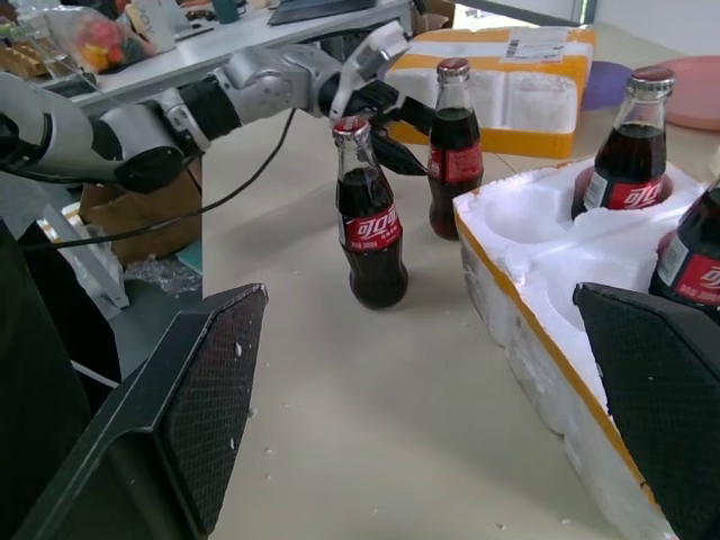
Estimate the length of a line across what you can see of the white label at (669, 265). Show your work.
Physical size ≈ 2.7 cm
Edges: (662, 279), (681, 242)
Size in pixels = √((681 - 662)² + (279 - 242)²) = 42 px
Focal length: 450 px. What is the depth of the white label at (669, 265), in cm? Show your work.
Depth = focal length · physical size / size in pixels = 450 · 2.7 / 42 = 28.9 cm
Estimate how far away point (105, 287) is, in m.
1.54
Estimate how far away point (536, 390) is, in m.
0.30
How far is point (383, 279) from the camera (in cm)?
38.9
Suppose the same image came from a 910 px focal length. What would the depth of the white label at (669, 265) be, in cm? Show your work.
Depth = focal length · physical size / size in pixels = 910 · 2.7 / 42 = 58.5 cm
